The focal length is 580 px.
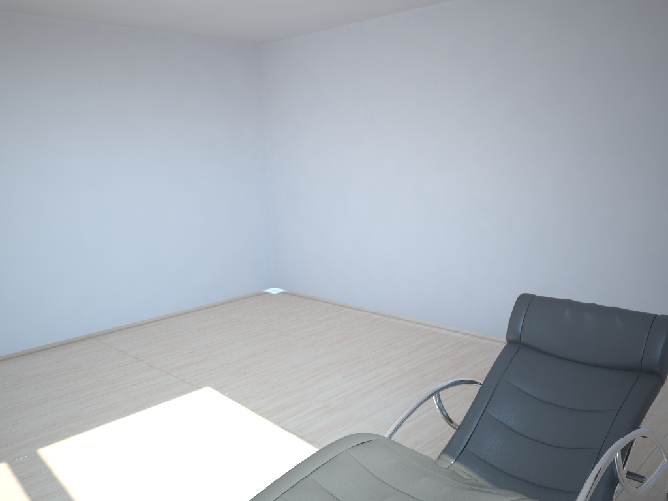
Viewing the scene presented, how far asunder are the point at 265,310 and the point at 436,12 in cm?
346

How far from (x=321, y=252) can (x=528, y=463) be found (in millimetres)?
4320

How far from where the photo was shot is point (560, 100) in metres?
4.43

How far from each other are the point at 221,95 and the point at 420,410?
4191 mm

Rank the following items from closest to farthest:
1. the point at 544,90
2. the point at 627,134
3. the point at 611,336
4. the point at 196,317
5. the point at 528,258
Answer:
the point at 611,336
the point at 627,134
the point at 544,90
the point at 528,258
the point at 196,317

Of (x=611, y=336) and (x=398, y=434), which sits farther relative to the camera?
(x=398, y=434)

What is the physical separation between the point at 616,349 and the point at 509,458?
2.28ft

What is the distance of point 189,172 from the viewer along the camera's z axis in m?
6.20

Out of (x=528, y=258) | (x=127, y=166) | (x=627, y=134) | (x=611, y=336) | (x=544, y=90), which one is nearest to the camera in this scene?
(x=611, y=336)

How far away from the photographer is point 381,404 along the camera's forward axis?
3.95 m

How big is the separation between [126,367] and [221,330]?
43.8 inches

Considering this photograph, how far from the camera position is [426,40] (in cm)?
517

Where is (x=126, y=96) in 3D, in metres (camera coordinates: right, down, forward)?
(-2.02, -1.50, 5.62)

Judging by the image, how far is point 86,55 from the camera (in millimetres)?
5318

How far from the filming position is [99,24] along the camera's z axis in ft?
17.6

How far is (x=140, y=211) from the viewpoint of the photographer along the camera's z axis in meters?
5.85

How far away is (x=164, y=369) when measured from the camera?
4.72 metres

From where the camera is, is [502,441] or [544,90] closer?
[502,441]

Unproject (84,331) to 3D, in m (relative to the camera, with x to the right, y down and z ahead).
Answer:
(-2.40, 0.78, 5.56)

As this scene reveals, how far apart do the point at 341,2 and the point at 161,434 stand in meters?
3.66

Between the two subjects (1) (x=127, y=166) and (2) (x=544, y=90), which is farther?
(1) (x=127, y=166)

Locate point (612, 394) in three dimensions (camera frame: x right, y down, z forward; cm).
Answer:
(119, 62, 247)

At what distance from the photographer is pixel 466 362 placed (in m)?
4.65
